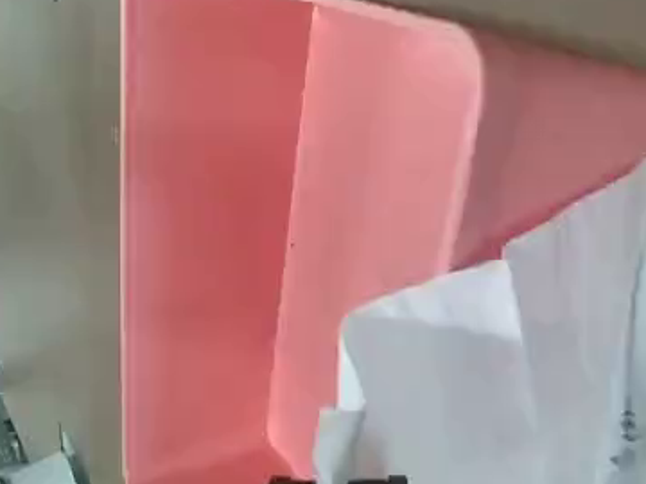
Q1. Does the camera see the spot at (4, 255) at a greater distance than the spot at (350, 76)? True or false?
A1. True.

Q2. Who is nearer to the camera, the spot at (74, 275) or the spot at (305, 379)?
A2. The spot at (305, 379).

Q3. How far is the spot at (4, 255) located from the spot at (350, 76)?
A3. 109.5 cm.

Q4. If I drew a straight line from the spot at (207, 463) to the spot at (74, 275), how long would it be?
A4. 49.9 cm.

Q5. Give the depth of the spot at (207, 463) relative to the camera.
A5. 46.5 cm.

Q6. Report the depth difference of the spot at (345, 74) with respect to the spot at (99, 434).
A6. -53.0 cm.

